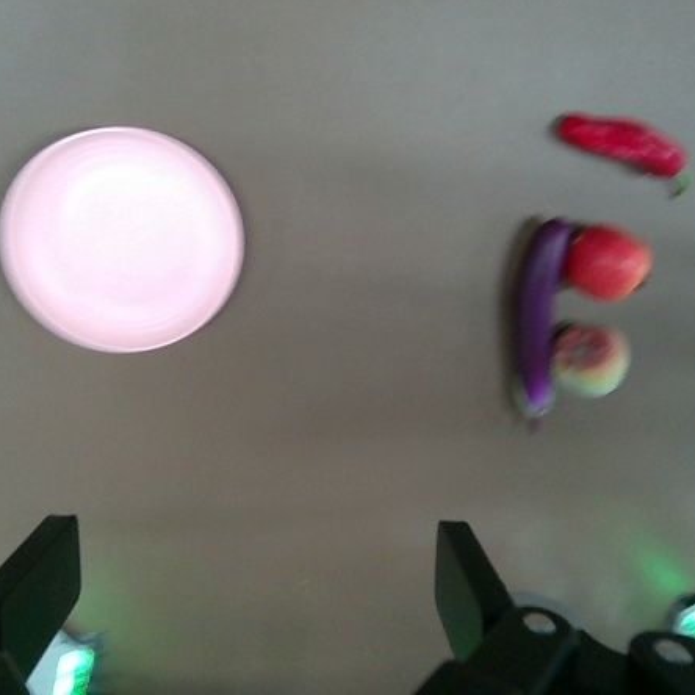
[request] What does the red fruit near (608, 263) measure across? Round it.
[reply] 3 inches
[request] What's the as-the-crow-flies distance from the red fruit near (608, 263) to the pink plate near (121, 234)? Round it.
[reply] 18 inches
